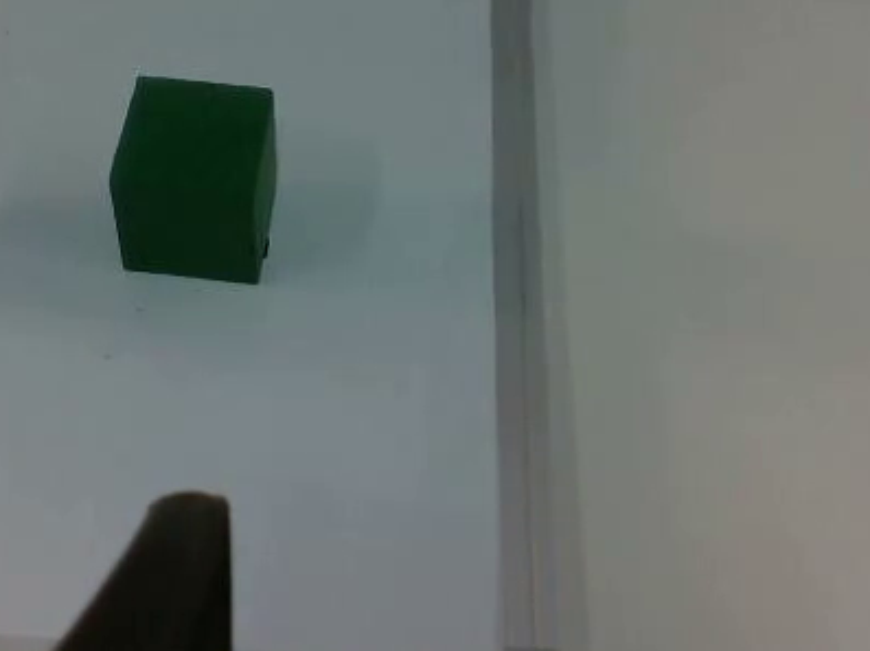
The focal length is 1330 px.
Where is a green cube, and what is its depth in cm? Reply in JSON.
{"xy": [193, 161], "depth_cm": 44.2}
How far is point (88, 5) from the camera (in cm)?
57.2
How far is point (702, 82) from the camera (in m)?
0.532
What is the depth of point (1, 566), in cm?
40.7
